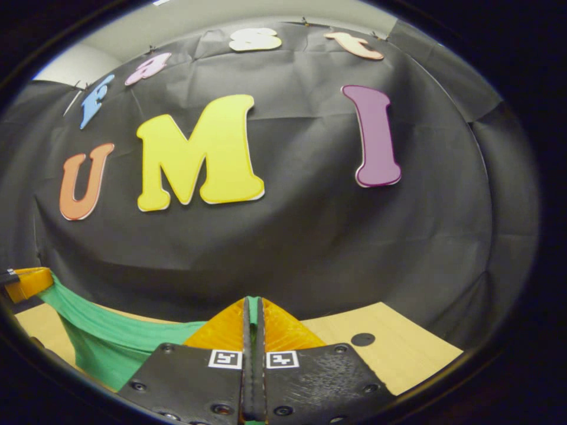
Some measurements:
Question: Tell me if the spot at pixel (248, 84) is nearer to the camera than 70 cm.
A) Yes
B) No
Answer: A) Yes

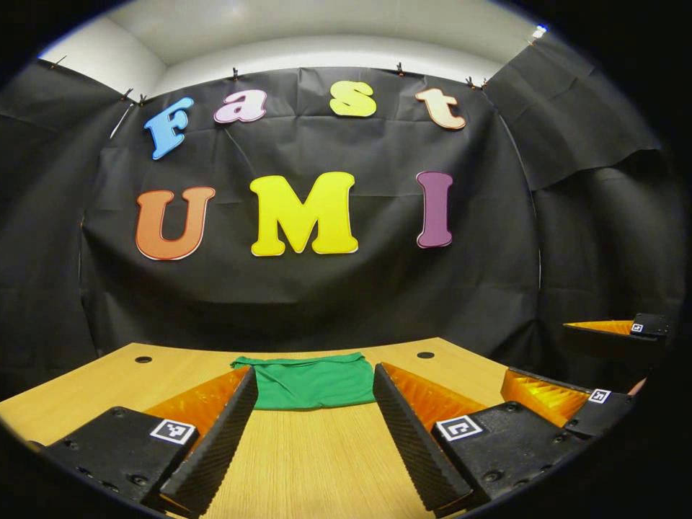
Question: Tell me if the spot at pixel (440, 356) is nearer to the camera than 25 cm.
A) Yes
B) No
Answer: B) No

